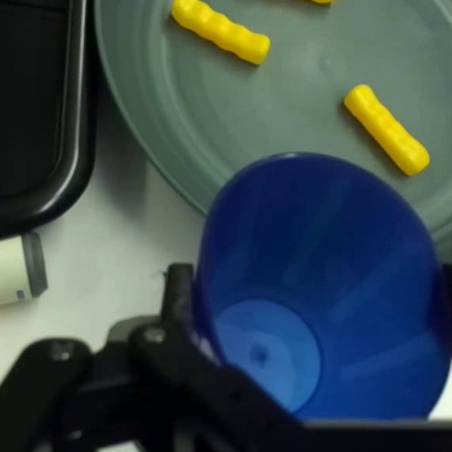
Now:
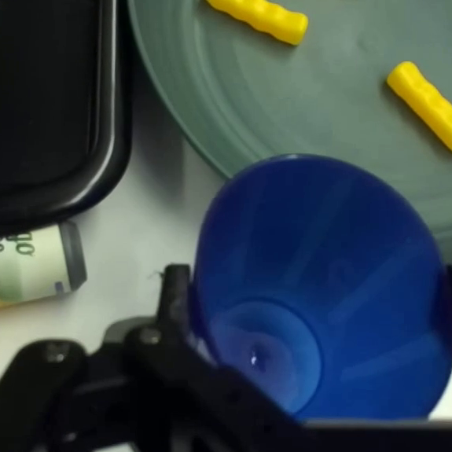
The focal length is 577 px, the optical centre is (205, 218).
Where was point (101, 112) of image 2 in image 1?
[66, 127]
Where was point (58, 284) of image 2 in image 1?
[19, 292]
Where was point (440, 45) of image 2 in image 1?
[397, 68]
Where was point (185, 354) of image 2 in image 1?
on the gripper
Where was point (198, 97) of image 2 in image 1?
[162, 114]
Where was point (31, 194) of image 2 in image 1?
out of view
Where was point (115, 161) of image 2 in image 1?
[79, 172]
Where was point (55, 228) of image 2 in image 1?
[18, 239]
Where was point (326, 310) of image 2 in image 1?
moved
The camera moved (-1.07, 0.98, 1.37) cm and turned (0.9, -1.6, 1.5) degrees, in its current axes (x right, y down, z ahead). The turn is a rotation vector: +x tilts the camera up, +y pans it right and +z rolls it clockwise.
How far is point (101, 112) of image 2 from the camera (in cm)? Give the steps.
Same point in image 1: (66, 127)
Lens distortion: small
With the camera's turn undone = (66, 127) rotated by (-0.9, 1.6, -1.5) degrees = (81, 140)
Parallax in y = 140 - 112 = 28 px
Pixels from centre = 140 - 218 = -78 px
Depth = (focal length * move down - pixels from centre * move ahead) / parallax = (577 * 0.98 - (-78) * 1.37) / 28 = (565.46 - (-106.86)) / 28 = 672.32 / 28 = 24.0 cm
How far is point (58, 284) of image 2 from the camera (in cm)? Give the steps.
Same point in image 1: (19, 292)
Lens distortion: small
With the camera's turn undone = (19, 292) rotated by (-0.9, 1.6, -1.5) degrees = (38, 305)
Parallax in y = 305 - 284 = 21 px
Pixels from centre = 305 - 218 = 87 px
Depth = (focal length * move down - pixels from centre * move ahead) / parallax = (577 * 0.98 - 87 * 1.37) / 21 = (565.46 - 119.19) / 21 = 446.27 / 21 = 21.3 cm
